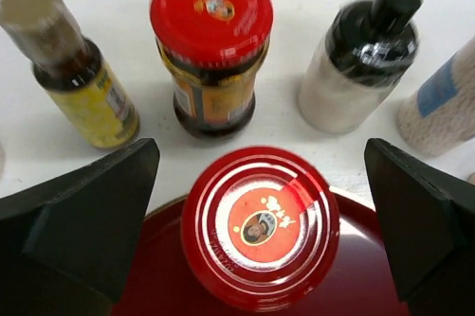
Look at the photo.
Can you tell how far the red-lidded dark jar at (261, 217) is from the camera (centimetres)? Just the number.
15.3
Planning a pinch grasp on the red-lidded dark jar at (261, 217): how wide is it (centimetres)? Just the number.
6.5
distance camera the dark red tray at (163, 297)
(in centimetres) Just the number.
25.3
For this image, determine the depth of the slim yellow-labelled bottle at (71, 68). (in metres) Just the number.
0.194
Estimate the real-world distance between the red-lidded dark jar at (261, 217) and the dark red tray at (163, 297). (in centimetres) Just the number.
14.9
